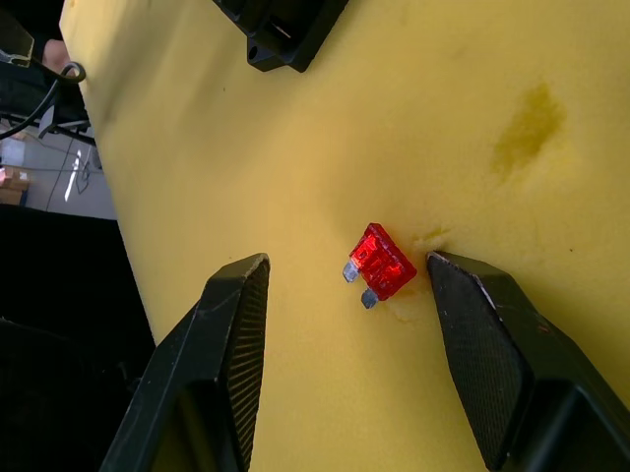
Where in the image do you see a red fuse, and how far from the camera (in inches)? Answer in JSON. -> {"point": [381, 262], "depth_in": 4}
